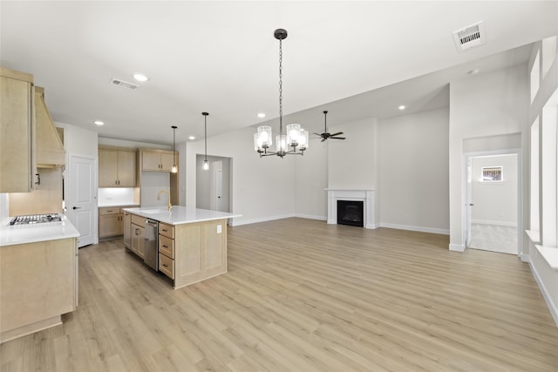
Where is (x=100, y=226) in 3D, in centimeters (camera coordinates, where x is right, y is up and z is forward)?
(-439, -101, 583)

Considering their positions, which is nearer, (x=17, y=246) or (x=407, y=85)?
(x=17, y=246)

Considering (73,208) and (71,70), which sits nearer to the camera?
(71,70)

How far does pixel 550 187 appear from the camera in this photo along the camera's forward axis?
2998 mm

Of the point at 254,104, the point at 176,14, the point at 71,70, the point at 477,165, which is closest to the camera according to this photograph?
the point at 176,14

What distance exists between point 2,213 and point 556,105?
7.44 m

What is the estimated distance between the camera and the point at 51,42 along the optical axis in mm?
2146

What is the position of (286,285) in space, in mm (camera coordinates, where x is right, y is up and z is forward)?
(103, -1377, 3283)

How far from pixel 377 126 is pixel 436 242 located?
380 cm

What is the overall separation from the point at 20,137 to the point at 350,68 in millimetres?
3301

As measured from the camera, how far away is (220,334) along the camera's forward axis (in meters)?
2.22

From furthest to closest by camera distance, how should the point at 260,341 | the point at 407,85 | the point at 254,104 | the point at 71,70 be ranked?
the point at 407,85 > the point at 254,104 > the point at 71,70 > the point at 260,341

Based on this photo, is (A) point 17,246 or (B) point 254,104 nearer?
(A) point 17,246

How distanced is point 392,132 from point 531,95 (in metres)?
3.48

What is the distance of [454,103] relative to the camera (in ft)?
15.9

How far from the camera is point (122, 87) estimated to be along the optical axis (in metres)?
3.16

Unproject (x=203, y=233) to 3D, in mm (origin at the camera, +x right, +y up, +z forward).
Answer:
(-1117, -698, 3510)

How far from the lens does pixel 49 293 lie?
2.35 m

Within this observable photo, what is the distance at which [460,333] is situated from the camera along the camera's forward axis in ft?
7.23

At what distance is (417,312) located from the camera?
2.57 m

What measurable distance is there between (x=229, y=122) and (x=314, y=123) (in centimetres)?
364

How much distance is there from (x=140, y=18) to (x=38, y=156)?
223cm

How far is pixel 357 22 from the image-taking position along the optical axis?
74.4 inches
